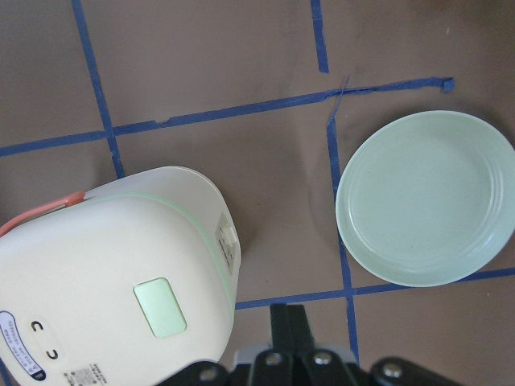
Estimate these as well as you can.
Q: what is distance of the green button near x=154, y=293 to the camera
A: Looks like 260 millimetres.
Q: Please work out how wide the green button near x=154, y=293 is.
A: It's about 25 millimetres across.
